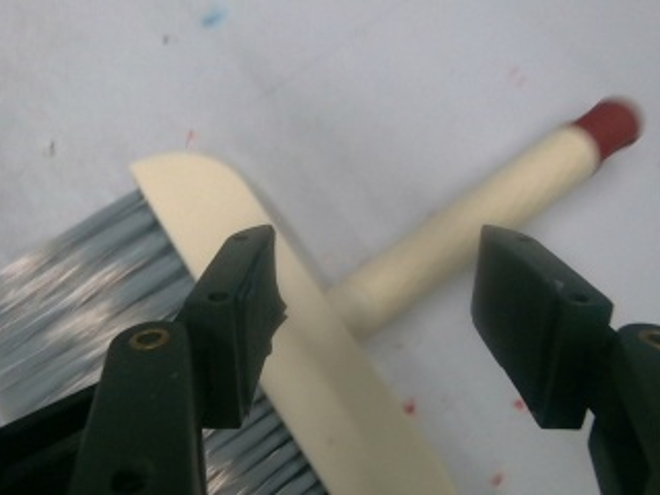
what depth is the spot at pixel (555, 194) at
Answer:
about 173 mm
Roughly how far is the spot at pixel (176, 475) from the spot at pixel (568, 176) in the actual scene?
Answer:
about 173 mm
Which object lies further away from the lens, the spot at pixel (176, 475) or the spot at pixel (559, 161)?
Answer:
the spot at pixel (559, 161)
